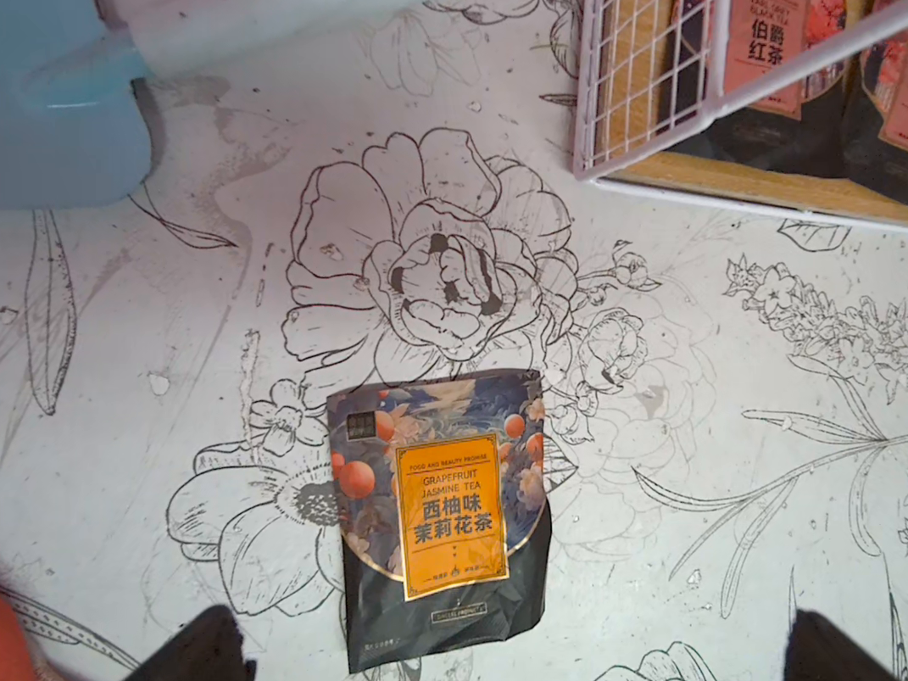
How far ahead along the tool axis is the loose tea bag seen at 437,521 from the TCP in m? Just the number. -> 0.086
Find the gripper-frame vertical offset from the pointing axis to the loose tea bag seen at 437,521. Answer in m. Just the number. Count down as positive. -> 0.061
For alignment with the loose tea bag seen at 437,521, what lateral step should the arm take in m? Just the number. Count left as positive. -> 0.028
